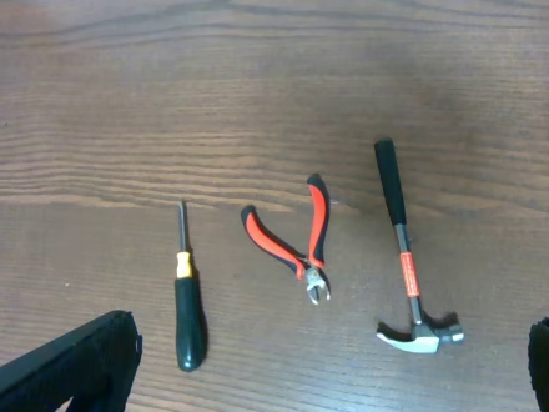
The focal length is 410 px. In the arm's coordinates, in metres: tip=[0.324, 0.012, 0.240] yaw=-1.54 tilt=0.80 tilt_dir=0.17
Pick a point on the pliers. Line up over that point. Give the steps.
Pliers: at (306, 266)
Going straight down, the gripper lands at: (377, 335)
Gap right in the image ≈ -0.059 m
Gap up in the image ≈ 0.056 m
Image right, in the arm's axes = (cos(yaw), sin(yaw)) = (cos(-1.54), sin(-1.54)) = (0.031, -1.000)
Image up, in the arm's axes = (-sin(yaw), cos(yaw)) = (1.000, 0.031)
Move = gap right × image right + gap up × image up = -0.059 × (0.031, -1.000) + 0.056 × (1.000, 0.031) = (0.054, 0.061) m
Target = tip + move = (0.324, 0.012) + (0.054, 0.061) = (0.378, 0.073) m
Distance to move = √(0.054² + 0.061²) = 0.081 m
Lined up to begin with (within 0.02 m)? 0.081 ≥ 0.02, so no
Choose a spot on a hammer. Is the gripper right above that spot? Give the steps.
Hammer: at (431, 332)
Going straight down, the gripper lands at: (377, 335)
Gap right in the image ≈ 0.042 m
Gap up in the image ≈ 0.003 m
Image right, in the arm's axes = (cos(yaw), sin(yaw)) = (cos(-1.54), sin(-1.54)) = (0.031, -1.000)
Image up, in the arm's axes = (-sin(yaw), cos(yaw)) = (1.000, 0.031)
Move = gap right × image right + gap up × image up = 0.042 × (0.031, -1.000) + 0.003 × (1.000, 0.031) = (0.004, -0.042) m
Target = tip + move = (0.324, 0.012) + (0.004, -0.042) = (0.328, -0.030) m
Distance to move = √(0.004² + (-0.042)²) = 0.042 m
Lined up (within 0.02 m)? 0.042 ≥ 0.02, so no
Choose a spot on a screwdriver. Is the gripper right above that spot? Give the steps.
Screwdriver: at (190, 326)
Going straight down, the gripper lands at: (377, 335)
Gap right in the image ≈ -0.157 m
Gap up in the image ≈ 0.006 m
Image right, in the arm's axes = (cos(yaw), sin(yaw)) = (cos(-1.54), sin(-1.54)) = (0.031, -1.000)
Image up, in the arm's axes = (-sin(yaw), cos(yaw)) = (1.000, 0.031)
Move = gap right × image right + gap up × image up = -0.157 × (0.031, -1.000) + 0.006 × (1.000, 0.031) = (0.001, 0.157) m
Target = tip + move = (0.324, 0.012) + (0.001, 0.157) = (0.325, 0.169) m
Distance to move = √(0.001² + 0.157²) = 0.157 m
Lined up (within 0.02 m)? 0.157 ≥ 0.02, so no
